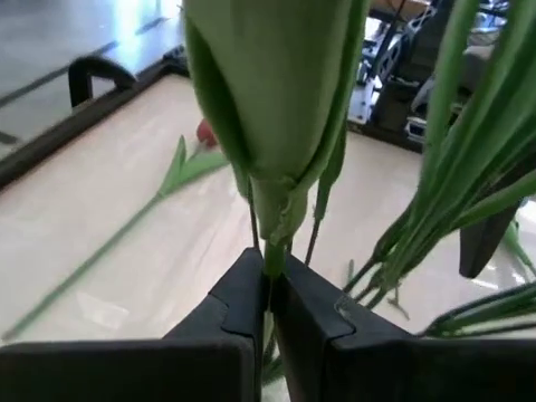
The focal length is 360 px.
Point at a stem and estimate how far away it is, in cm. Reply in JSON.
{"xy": [144, 210], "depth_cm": 36.8}
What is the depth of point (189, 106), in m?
0.53
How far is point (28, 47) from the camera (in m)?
2.31
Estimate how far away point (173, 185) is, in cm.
39.8
